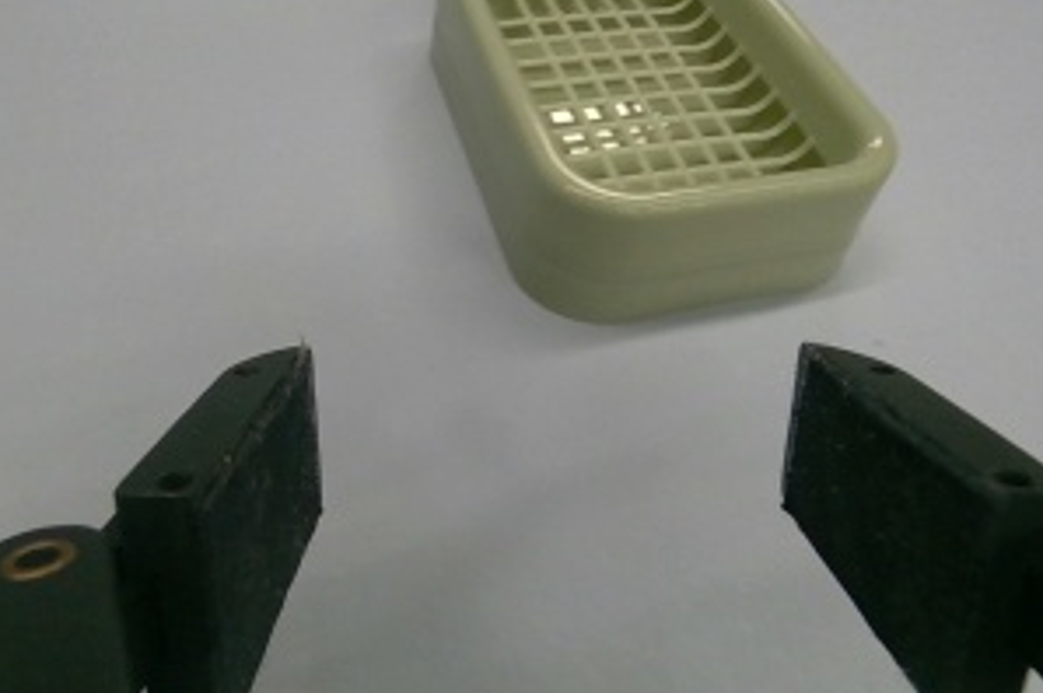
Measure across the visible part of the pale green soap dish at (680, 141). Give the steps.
True span ≈ 10.0 cm
Opposite edges: (460, 127), (887, 127)
Apparent span = 887 - 460 = 427 px
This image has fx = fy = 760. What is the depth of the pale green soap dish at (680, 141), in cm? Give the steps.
Depth = focal length * true span / apparent span = 760 * 10.0 / 427 = 17.8 cm
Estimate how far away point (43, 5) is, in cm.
23.4
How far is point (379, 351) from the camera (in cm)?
16.5
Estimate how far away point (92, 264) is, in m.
0.174
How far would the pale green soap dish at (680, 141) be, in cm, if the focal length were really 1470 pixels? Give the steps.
Depth = focal length * true span / apparent span = 1470 * 10.0 / 427 = 34.4 cm
